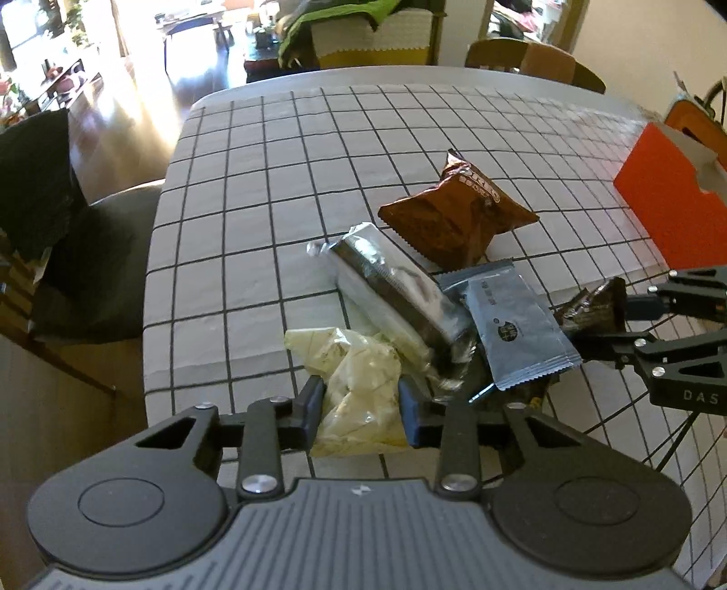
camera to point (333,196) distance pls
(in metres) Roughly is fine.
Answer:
It's roughly 0.28 metres from the lens.
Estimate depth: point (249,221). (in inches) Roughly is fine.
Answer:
10 inches.
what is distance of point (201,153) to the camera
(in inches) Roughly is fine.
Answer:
Somewhere near 12 inches.
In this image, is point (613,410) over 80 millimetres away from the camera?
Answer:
yes
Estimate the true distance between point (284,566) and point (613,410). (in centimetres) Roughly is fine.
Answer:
It's about 25 centimetres.
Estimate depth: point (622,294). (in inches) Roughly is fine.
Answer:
I'd say 6 inches.
